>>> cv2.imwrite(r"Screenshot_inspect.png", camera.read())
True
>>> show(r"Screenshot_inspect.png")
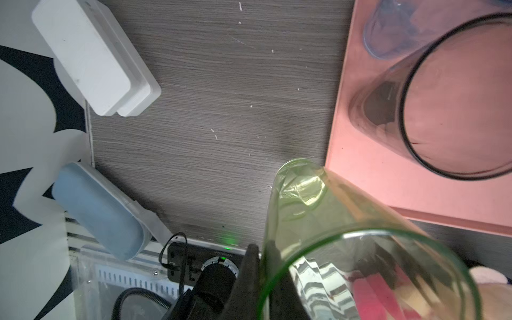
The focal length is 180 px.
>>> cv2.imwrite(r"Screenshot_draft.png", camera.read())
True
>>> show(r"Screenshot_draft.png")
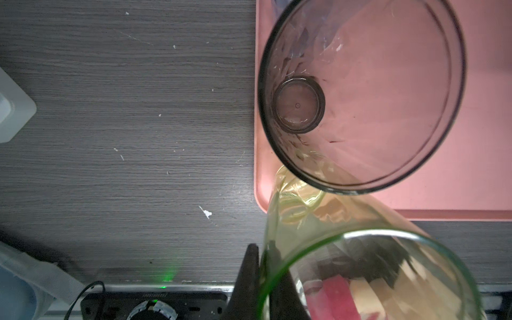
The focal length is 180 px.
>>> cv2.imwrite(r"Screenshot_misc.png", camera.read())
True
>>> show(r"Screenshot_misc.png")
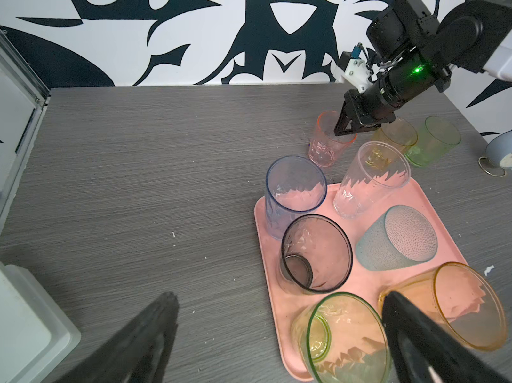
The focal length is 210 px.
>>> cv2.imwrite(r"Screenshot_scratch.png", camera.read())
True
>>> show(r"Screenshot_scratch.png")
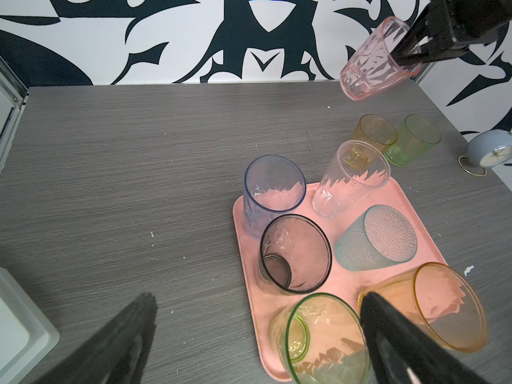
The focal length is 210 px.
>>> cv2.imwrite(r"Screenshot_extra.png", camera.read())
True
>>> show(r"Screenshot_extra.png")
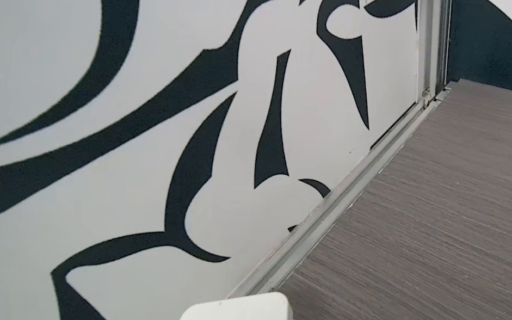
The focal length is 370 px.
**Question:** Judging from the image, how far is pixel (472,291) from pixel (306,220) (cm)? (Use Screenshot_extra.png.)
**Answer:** About 19.3 cm apart.

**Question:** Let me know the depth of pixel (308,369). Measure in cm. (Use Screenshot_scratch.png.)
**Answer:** It's about 28.6 cm away.

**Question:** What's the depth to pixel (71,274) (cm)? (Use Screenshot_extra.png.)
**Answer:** That's 26.7 cm.

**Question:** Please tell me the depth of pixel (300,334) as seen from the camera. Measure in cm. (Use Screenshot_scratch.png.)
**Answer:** 31.6 cm or so.

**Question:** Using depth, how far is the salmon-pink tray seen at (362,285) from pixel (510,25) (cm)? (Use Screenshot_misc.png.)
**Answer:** They're about 35.9 cm apart.

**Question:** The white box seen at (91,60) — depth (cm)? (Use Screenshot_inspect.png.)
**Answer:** Looks like 21.8 cm.

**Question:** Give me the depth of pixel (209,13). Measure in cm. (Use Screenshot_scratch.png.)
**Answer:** It's about 47.6 cm away.

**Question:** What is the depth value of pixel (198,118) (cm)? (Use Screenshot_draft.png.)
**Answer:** It's roughly 21.2 cm from the lens.

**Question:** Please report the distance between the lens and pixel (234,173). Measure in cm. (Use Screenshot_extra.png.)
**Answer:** Close to 32.7 cm.

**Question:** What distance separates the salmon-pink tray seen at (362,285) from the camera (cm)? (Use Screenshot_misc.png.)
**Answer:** Depth: 35.6 cm.

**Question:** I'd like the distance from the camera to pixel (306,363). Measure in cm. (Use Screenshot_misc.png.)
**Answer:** Its depth is about 21.9 cm.

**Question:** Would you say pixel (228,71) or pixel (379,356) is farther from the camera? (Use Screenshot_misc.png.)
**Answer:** Pixel (228,71), I'd say.

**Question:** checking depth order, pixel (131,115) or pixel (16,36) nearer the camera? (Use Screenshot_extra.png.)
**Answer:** That would be pixel (16,36).

